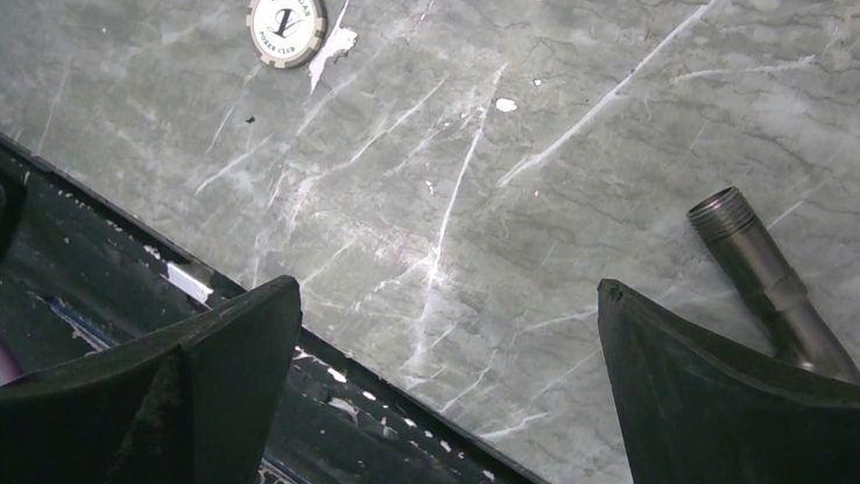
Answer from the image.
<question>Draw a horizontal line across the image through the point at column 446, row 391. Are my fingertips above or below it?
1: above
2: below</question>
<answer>1</answer>
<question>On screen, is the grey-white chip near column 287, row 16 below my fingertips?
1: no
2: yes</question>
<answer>1</answer>
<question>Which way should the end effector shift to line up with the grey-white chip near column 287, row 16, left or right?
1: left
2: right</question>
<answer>1</answer>
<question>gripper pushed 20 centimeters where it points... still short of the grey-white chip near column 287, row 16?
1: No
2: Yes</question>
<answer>1</answer>
